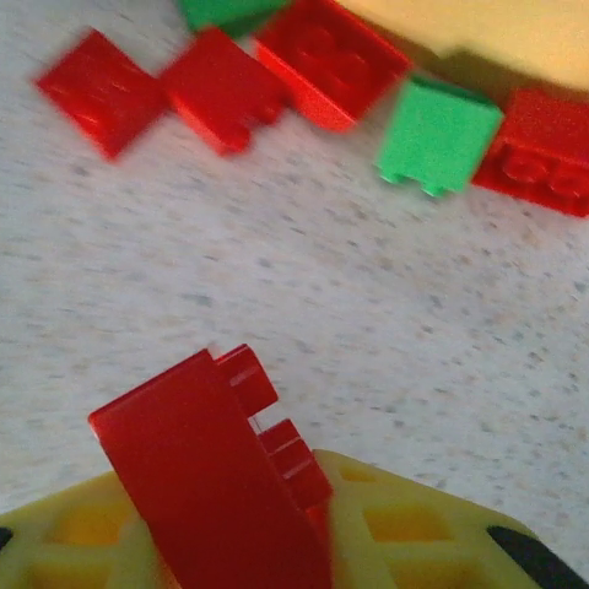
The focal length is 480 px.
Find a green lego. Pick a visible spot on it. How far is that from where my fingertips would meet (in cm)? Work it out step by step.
Where the fingertips would meet: pixel (245, 477), depth ≈ 9.3 cm
Green lego: pixel (436, 134), depth ≈ 16.0 cm
Ahead = object depth - fingertip depth = 16.0 - 9.3 = 6.7 cm
Right of the fingertips ≈ 6.5 cm
Down from the fingertips ≈ -9.0 cm
Straight-line distance = √(ahead² + right² + down²) = √(6.7² + 6.5² + (-9.0)²) = 13.0 cm
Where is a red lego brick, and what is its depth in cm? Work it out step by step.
Position in the image: (214, 480)
Edges: (151, 532), (306, 446)
Size in the image = √((306 - 151)² + (532 - 446)²) = 177 px
Real size ≈ 2.6 cm
Distance from the camera = focal length × real size / size in the image = 480 × 2.6 / 177 = 7.1 cm
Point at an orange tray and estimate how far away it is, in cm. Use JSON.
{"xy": [507, 30], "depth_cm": 14.3}
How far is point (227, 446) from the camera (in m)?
0.071
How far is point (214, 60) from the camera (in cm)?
17.7
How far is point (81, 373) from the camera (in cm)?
17.5
